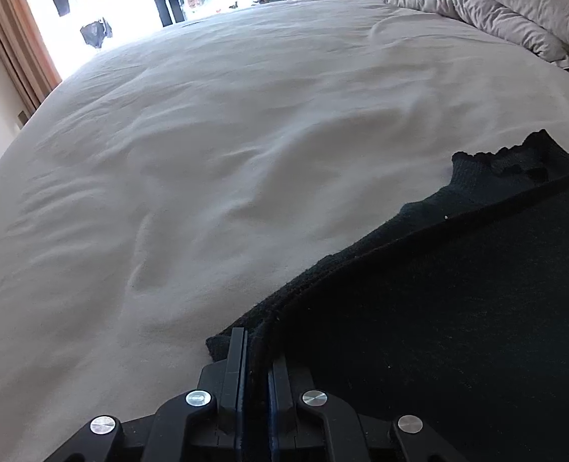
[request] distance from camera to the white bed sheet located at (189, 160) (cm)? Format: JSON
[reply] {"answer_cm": 25.0}
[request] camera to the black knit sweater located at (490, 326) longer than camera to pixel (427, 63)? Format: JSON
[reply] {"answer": false}
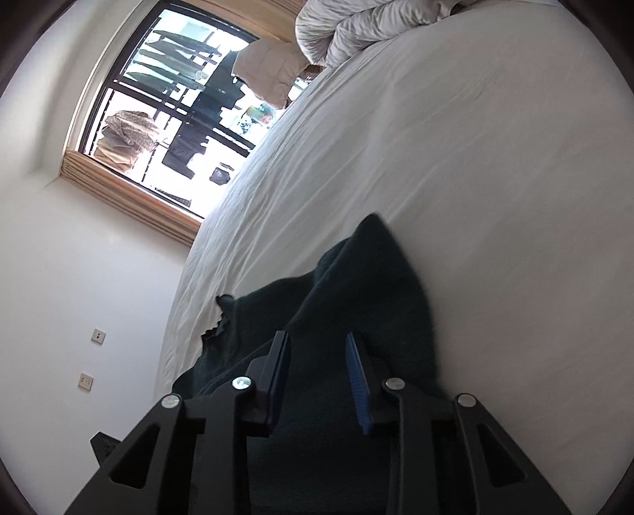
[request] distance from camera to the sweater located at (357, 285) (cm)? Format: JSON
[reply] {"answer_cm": 13.2}
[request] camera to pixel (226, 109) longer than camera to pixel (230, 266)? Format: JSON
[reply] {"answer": true}
